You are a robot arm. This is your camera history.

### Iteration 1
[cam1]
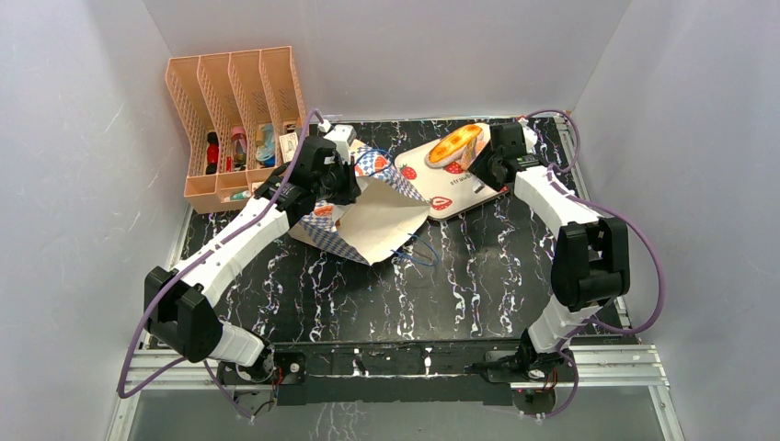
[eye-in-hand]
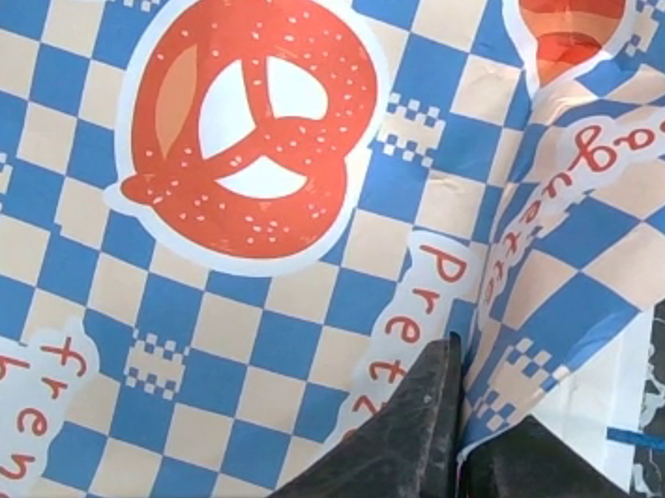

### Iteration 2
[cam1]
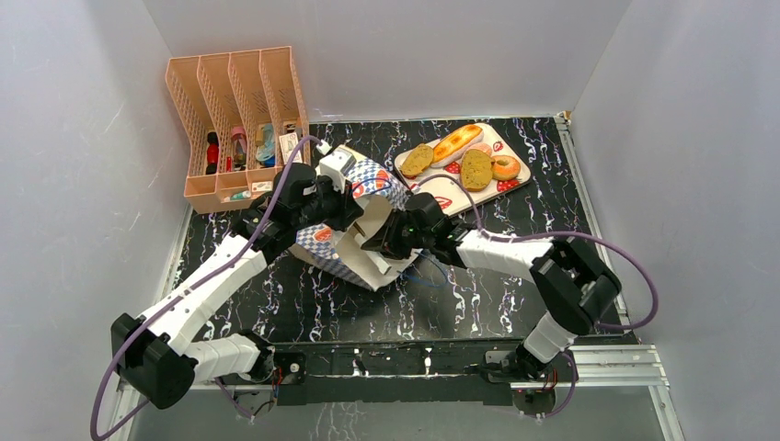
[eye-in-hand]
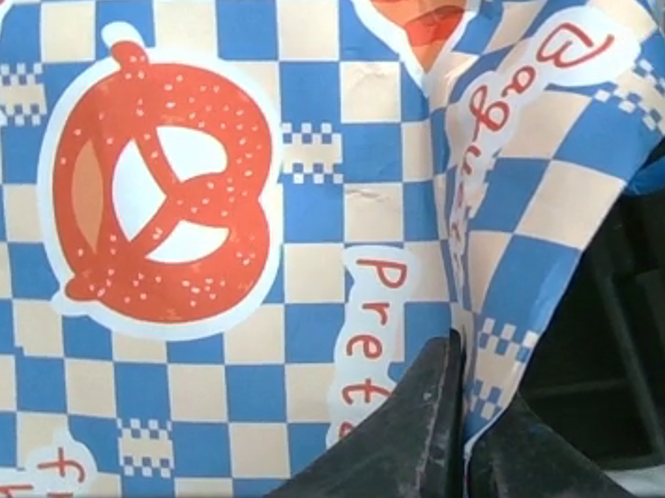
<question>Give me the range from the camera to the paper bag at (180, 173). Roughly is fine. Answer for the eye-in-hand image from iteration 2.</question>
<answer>18 centimeters</answer>
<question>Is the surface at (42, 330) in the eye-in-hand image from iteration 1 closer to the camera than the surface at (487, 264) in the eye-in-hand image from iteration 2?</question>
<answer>no</answer>
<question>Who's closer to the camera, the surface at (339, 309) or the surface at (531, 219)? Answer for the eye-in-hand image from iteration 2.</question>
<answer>the surface at (531, 219)</answer>
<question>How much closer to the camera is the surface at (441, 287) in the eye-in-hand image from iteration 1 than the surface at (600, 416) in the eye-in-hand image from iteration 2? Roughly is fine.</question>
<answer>4 centimeters</answer>
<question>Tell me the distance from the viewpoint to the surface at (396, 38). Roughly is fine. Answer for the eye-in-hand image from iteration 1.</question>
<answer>16 centimeters</answer>
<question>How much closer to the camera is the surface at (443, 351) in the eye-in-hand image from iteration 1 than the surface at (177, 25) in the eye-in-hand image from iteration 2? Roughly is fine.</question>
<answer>4 centimeters</answer>
